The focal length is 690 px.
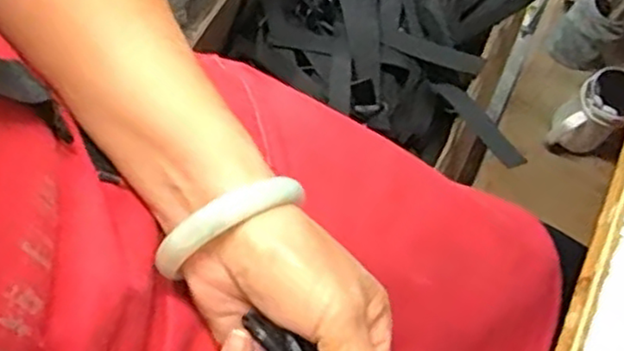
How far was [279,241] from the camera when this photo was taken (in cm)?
27.6

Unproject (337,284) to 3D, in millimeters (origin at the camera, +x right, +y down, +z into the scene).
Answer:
(10, 42, 272)

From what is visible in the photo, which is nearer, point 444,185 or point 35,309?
point 35,309

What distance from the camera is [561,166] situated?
100.1 cm

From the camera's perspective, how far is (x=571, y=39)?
3.300ft

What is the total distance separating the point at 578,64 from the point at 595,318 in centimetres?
77.5

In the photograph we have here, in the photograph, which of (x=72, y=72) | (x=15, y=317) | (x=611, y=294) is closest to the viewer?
(x=15, y=317)

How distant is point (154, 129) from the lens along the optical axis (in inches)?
11.74

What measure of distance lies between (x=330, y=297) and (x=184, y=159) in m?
0.086

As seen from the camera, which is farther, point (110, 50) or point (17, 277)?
point (110, 50)

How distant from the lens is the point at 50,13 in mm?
301

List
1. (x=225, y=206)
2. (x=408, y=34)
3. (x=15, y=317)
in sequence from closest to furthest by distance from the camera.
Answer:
(x=15, y=317), (x=225, y=206), (x=408, y=34)

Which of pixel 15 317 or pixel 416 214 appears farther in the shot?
pixel 416 214

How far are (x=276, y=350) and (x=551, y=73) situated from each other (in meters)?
0.867

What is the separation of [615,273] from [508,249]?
82 mm

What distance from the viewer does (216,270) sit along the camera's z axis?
0.292 m

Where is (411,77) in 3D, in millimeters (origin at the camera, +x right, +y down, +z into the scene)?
(117, -116, 806)

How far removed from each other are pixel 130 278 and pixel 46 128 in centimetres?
6.9

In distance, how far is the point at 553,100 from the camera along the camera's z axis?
102.1 cm

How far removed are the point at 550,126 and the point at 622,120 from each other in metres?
0.125

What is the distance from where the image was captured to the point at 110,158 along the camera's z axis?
0.313 meters

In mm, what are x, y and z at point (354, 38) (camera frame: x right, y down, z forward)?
(51, -166, 826)

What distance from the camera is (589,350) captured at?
337 mm
